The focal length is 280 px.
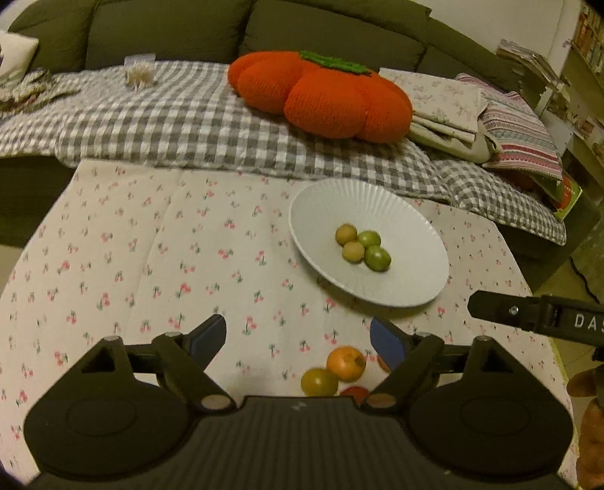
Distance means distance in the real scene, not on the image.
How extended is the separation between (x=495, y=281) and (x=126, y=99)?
29.37 inches

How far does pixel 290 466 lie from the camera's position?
0.041 m

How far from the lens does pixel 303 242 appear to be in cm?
30.6

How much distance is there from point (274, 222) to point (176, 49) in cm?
76.2

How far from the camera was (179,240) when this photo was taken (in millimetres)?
313

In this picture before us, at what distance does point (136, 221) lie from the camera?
31.5cm

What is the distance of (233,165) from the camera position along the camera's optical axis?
0.409 m

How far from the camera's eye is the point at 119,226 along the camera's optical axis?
304 millimetres

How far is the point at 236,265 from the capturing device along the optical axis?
0.309m

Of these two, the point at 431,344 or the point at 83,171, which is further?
the point at 83,171

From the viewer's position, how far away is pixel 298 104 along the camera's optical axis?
0.384 m

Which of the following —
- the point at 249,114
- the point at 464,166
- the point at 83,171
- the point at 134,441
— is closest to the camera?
the point at 134,441

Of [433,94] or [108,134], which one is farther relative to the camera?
[433,94]

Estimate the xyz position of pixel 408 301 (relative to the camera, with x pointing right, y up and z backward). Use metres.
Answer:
(0.117, -0.051, -0.281)

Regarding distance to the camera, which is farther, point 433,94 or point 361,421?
point 433,94

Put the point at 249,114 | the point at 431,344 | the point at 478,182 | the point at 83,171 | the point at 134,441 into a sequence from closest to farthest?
the point at 134,441 < the point at 431,344 < the point at 83,171 < the point at 249,114 < the point at 478,182

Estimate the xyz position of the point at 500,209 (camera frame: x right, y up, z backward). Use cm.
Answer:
(48.4, 10.7, -54.1)

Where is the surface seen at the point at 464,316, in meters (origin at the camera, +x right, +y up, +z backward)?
(0.227, -0.086, -0.330)

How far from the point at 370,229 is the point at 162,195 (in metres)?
0.301

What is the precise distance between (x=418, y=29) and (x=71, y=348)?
3.878 ft

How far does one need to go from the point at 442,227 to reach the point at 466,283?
124 millimetres

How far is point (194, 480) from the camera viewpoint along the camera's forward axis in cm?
3.5

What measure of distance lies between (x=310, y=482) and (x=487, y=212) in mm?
657
